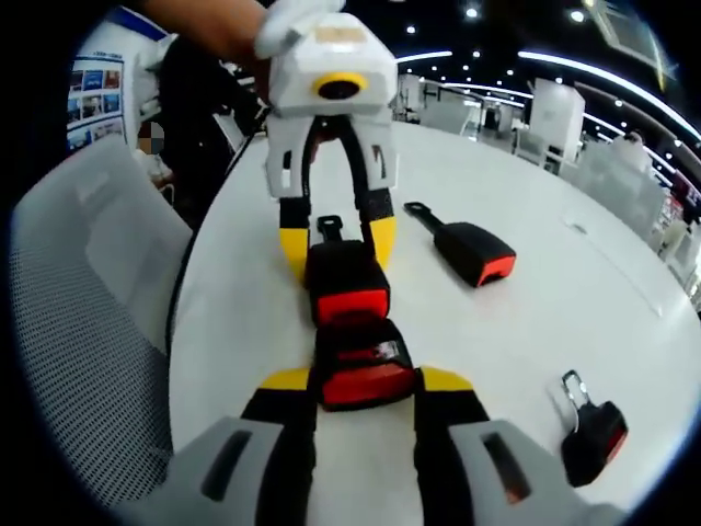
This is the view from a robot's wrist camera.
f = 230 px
Point x=230, y=384 is at a depth of five inches.
Point x=408, y=101 lies at roughly one hundred eighty-four inches from the camera.
As for point x=447, y=236 and point x=495, y=300, the farther away is point x=447, y=236.
A string stretched from point x=171, y=243 to point x=408, y=101 would measure two hundred fifty inches.
In camera coordinates, point x=412, y=226 has a depth of ten inches.
Measured from the camera, point x=171, y=243 is eight inches away.
Seen from the camera, point x=544, y=349 lies at a depth of five inches.
